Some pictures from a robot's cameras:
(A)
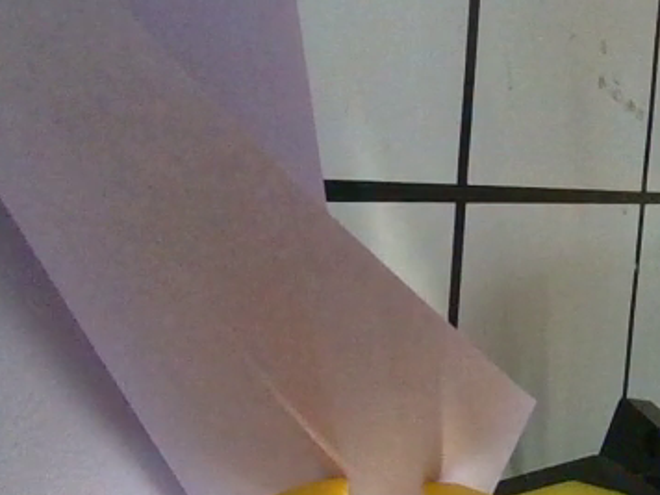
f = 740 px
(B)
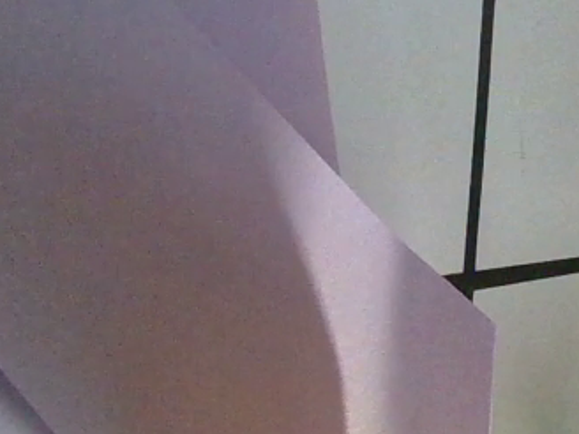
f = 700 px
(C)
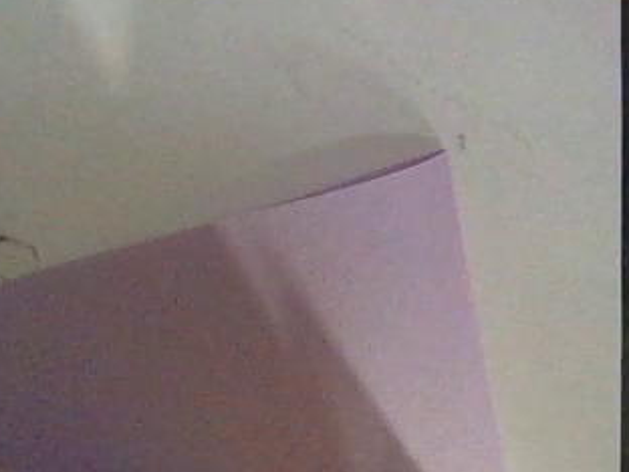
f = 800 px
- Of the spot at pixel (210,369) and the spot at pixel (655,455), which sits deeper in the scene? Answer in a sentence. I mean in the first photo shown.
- Of the two, the spot at pixel (210,369) and the spot at pixel (655,455), the farther is the spot at pixel (655,455).
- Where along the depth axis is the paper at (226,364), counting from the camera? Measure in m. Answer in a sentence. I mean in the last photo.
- The paper at (226,364) lies at roughly 0.084 m from the camera.
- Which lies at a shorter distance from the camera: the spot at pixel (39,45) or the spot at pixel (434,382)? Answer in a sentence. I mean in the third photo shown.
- In the comparison between the spot at pixel (39,45) and the spot at pixel (434,382), the closer to the camera is the spot at pixel (39,45).
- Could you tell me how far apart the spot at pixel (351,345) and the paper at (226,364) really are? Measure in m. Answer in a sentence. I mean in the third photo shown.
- distance from the spot at pixel (351,345) to the paper at (226,364) is roughly 0.017 m
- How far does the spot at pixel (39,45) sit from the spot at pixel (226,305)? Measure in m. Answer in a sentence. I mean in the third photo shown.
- As the crow flies, the spot at pixel (226,305) to the spot at pixel (39,45) is 0.030 m.
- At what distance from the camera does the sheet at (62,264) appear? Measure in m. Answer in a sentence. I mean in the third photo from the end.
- From where the picture was taken, the sheet at (62,264) is about 0.089 m away.
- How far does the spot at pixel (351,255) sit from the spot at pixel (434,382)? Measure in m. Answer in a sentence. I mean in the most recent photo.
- Measured in 3D, the distance from the spot at pixel (434,382) to the spot at pixel (351,255) is 0.022 m.
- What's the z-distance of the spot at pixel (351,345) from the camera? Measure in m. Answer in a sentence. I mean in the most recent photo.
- In camera coordinates, the spot at pixel (351,345) has a depth of 0.094 m.
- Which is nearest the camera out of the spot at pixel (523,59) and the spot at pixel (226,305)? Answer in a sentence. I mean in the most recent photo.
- Checking the spot at pixel (523,59) against the spot at pixel (226,305), the one with less depth is the spot at pixel (226,305).
